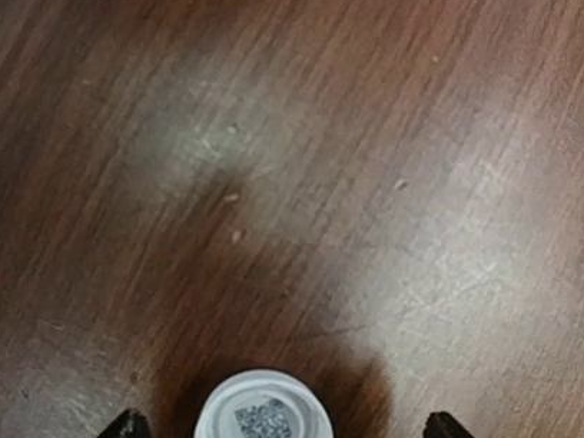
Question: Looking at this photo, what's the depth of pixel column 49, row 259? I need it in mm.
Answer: 106 mm from the camera.

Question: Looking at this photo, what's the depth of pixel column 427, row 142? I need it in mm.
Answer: 116 mm from the camera.

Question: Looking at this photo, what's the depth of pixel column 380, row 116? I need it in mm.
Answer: 115 mm from the camera.

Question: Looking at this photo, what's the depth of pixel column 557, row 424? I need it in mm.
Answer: 118 mm from the camera.

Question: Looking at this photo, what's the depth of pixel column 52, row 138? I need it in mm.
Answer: 107 mm from the camera.

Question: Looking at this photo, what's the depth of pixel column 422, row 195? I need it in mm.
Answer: 116 mm from the camera.

